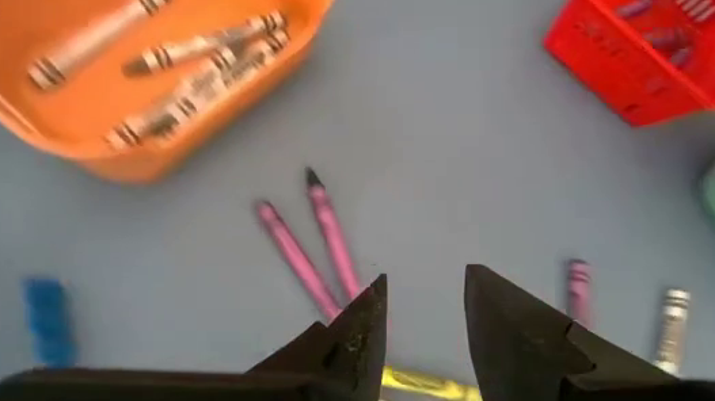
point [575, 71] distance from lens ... 29.3 cm
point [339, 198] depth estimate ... 23.7 cm
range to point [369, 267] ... 22.9 cm
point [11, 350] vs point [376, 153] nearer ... point [11, 350]
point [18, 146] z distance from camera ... 21.3 cm
